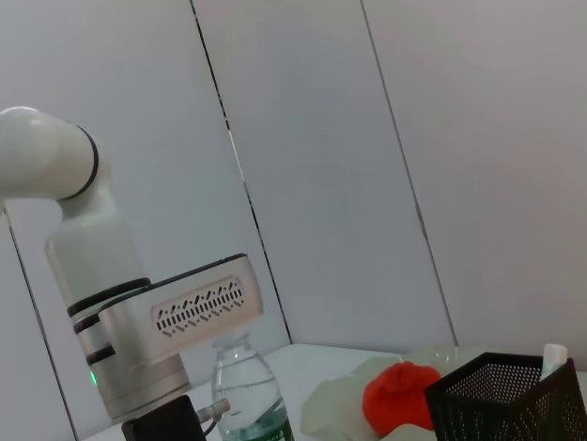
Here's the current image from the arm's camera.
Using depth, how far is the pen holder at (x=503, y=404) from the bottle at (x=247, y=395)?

Just about 0.216 meters.

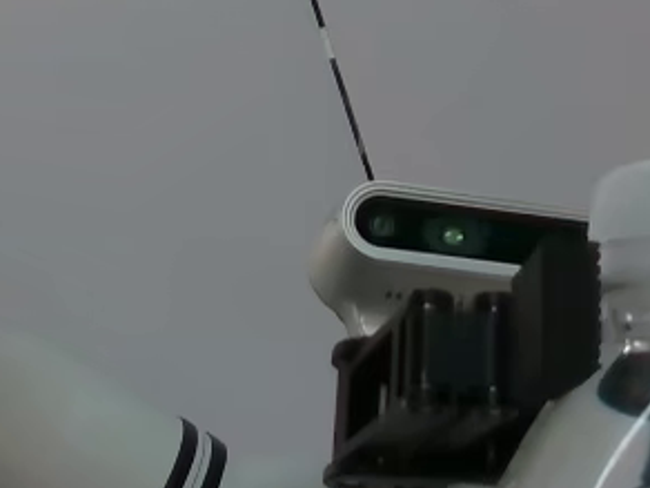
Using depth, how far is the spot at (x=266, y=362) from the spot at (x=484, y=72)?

Just about 0.218 meters.

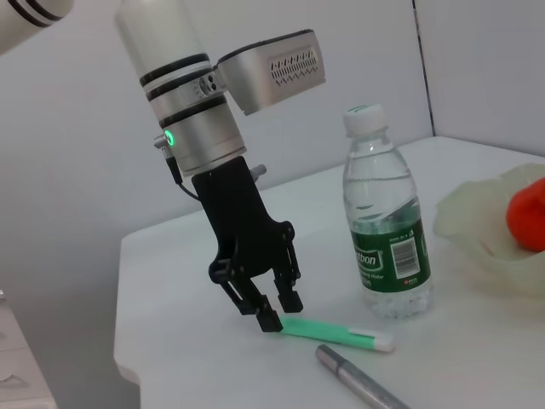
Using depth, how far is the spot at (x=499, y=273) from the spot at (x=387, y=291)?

Just about 0.088 meters.

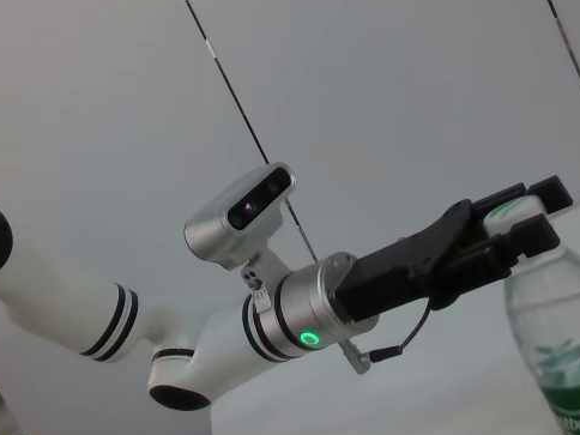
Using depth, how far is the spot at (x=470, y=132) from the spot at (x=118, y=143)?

Just about 0.432 meters.

